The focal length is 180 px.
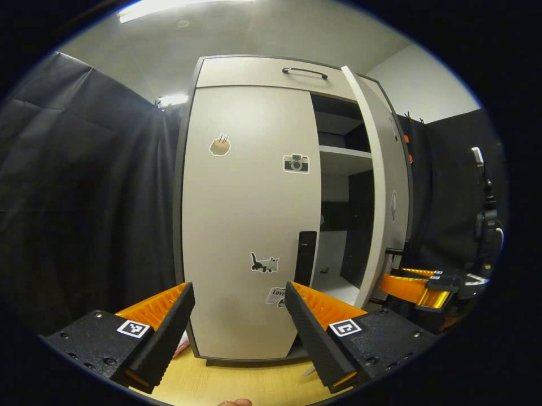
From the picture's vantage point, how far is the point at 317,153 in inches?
12.71

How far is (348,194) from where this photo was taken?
0.652 metres

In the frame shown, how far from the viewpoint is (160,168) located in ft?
3.052

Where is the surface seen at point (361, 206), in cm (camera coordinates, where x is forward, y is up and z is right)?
(56.4, -1.3, 31.2)

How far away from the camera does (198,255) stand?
28.6 cm

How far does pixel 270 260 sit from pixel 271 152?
0.216 metres

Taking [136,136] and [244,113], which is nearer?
[244,113]

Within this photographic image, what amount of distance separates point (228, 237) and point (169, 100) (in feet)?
4.127

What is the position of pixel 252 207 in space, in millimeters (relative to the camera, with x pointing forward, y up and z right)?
(302, -8, -31)

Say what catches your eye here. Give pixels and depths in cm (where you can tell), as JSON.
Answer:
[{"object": "wooden desk", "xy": [239, 383]}, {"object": "shelf", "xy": [344, 152], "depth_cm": 37.7}]

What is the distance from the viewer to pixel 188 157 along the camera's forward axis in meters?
0.284

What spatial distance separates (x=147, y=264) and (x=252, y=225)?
930mm

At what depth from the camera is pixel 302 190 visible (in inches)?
12.45

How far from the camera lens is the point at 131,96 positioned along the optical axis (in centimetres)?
53.2

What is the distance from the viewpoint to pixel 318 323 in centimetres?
7.8

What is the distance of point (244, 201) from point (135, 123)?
2.820 ft

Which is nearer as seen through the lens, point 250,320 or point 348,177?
point 250,320

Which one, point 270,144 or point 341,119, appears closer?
point 270,144
